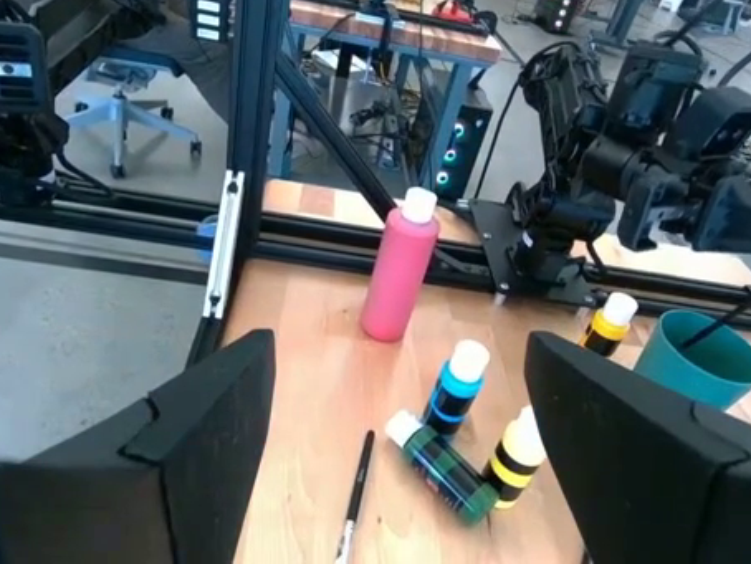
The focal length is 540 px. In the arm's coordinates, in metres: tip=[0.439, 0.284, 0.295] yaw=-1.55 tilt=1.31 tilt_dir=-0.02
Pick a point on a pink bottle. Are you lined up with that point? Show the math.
Pink bottle: at (412, 227)
Going straight down, the gripper lands: below the picture
Offset right in the picture ≈ 0.063 m
Offset up in the picture ≈ 0.331 m
Picture right, in the arm's axes = (cos(yaw), sin(yaw)) = (cos(-1.55), sin(-1.55)) = (0.021, -1.000)
Picture up, in the arm's axes = (-sin(yaw), cos(yaw)) = (1.000, 0.021)
Move = offset right × picture right + offset up × picture up = 0.063 × (0.021, -1.000) + 0.331 × (1.000, 0.021) = (0.332, -0.056) m
New position = tip + move = (0.439, 0.284) + (0.332, -0.056) = (0.771, 0.228) m
Length of the move = √(0.332² + (-0.056)²) = 0.337 m
Lined up (within 0.02 m)? 0.337 ≥ 0.02, so no
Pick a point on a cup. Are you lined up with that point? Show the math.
Cup: at (677, 371)
Going straight down, the gripper lands: below the picture
Offset right in the picture ≈ 0.283 m
Offset up in the picture ≈ 0.224 m
Picture right, in the arm's axes = (cos(yaw), sin(yaw)) = (cos(-1.55), sin(-1.55)) = (0.021, -1.000)
Picture up, in the arm's axes = (-sin(yaw), cos(yaw)) = (1.000, 0.021)
Move = offset right × picture right + offset up × picture up = 0.283 × (0.021, -1.000) + 0.224 × (1.000, 0.021) = (0.230, -0.278) m
New position = tip + move = (0.439, 0.284) + (0.230, -0.278) = (0.669, 0.006) m
Length of the move = √(0.230² + (-0.278)²) = 0.361 m
Lined up (within 0.02 m)? 0.361 ≥ 0.02, so no
